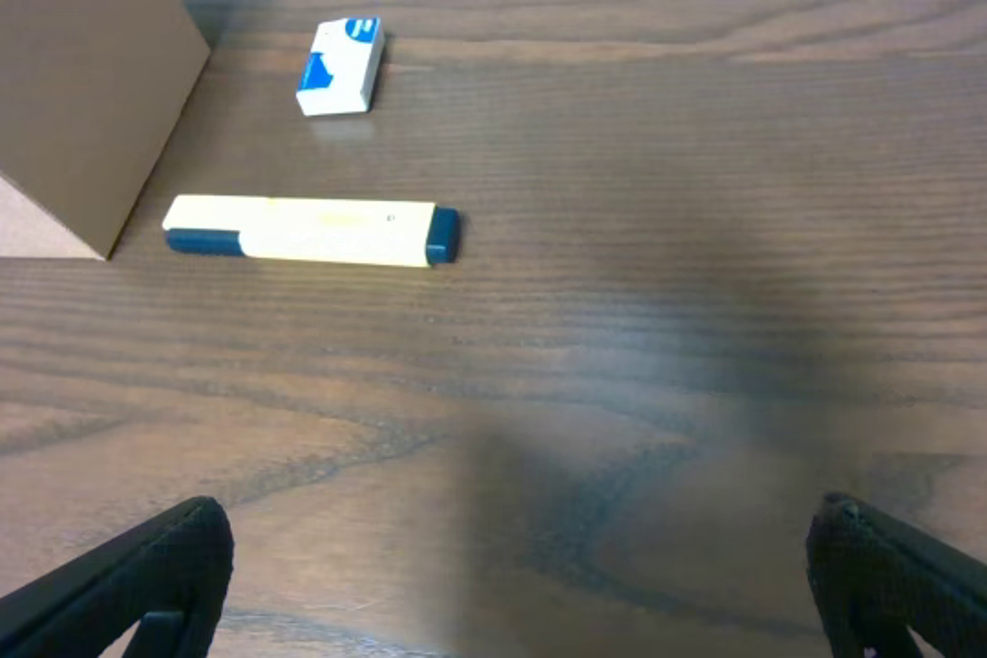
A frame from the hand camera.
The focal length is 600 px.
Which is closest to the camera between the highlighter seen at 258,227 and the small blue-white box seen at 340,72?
The highlighter
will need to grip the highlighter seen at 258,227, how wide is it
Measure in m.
About 0.024 meters
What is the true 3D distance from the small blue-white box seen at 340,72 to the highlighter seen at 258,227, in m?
About 0.089 meters
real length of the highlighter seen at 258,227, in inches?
About 4.7 inches
